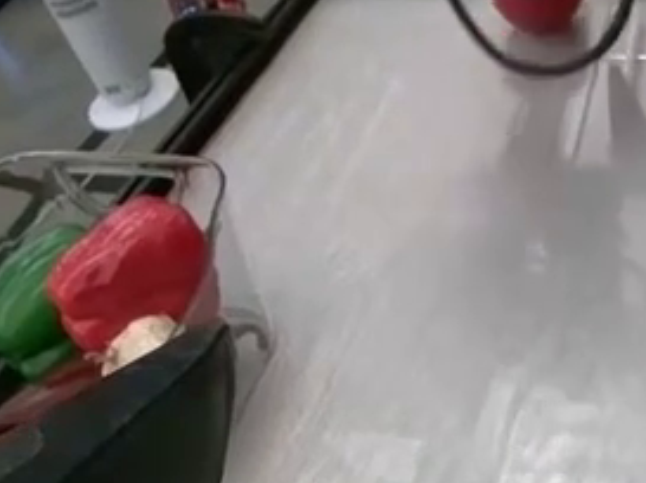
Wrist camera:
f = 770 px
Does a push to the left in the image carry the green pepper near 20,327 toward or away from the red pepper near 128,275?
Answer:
away from
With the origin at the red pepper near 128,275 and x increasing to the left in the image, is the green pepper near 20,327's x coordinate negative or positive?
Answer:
positive
